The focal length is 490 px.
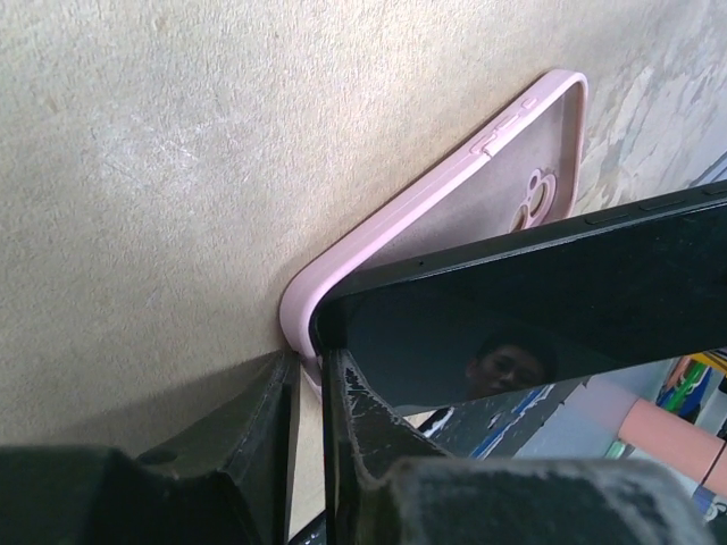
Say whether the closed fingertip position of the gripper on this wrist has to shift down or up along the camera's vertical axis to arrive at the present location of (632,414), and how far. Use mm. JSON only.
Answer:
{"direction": "down", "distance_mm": 171}

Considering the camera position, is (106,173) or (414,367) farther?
(414,367)

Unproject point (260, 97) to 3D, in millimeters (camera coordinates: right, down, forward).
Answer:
(-23, -39, 108)

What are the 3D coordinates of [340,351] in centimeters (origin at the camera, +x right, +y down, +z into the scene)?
(-0.7, 2.3, 14.0)

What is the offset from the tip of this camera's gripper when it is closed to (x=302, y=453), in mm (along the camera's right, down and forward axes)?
(-7, 40, 30)

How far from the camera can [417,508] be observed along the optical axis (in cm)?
3.1

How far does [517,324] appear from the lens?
0.151 m

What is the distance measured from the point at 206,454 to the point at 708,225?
0.141 metres

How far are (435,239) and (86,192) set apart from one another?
11.9 centimetres

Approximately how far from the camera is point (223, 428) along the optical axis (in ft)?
0.272

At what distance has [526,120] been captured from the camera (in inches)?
6.88

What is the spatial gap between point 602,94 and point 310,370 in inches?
7.58

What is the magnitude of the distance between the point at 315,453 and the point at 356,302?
7.8 centimetres

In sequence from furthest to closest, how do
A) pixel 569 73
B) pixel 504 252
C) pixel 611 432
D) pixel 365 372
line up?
1. pixel 611 432
2. pixel 569 73
3. pixel 365 372
4. pixel 504 252

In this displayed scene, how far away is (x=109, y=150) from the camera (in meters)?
0.090

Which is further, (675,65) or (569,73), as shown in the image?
(675,65)

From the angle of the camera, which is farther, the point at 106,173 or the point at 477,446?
the point at 477,446

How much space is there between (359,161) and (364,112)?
13 mm

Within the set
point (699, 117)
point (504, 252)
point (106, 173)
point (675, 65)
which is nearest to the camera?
point (106, 173)

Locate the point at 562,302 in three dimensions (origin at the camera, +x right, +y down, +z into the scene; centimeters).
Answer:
(5.9, 0.9, 14.8)

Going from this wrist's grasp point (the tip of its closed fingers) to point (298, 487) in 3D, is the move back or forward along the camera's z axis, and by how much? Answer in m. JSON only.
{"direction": "forward", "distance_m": 0.038}

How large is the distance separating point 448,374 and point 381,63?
0.096m

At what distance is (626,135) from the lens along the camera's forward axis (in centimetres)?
27.9

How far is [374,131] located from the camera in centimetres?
13.8

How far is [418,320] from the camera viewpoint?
145 mm

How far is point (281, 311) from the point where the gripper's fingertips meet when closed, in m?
0.020

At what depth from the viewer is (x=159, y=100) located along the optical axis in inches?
3.65
